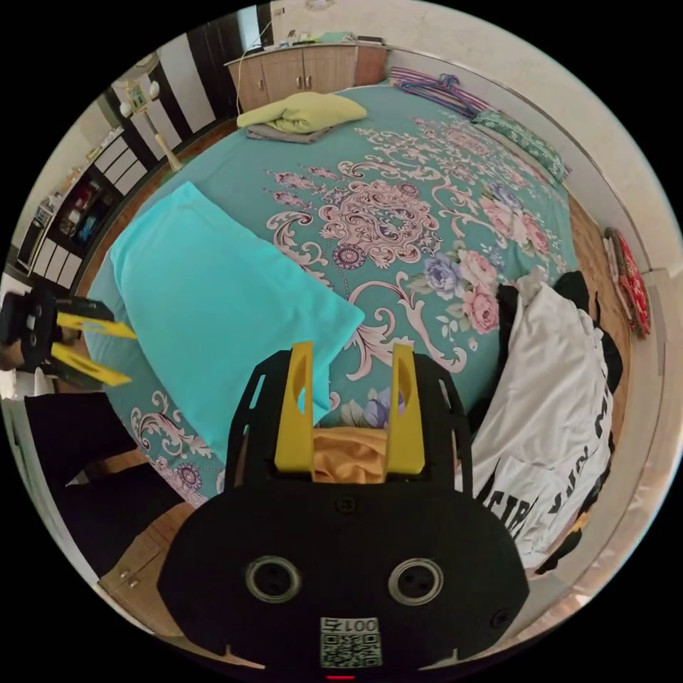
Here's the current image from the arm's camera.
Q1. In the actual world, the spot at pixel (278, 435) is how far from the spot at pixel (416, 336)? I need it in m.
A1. 0.249 m

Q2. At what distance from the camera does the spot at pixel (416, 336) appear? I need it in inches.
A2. 10.9 in

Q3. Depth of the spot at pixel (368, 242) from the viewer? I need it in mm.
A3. 294 mm

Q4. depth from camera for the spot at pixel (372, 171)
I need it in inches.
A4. 13.0 in

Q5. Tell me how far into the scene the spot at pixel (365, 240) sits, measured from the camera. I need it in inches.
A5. 11.6 in

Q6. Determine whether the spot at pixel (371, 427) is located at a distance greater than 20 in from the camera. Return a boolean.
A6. false

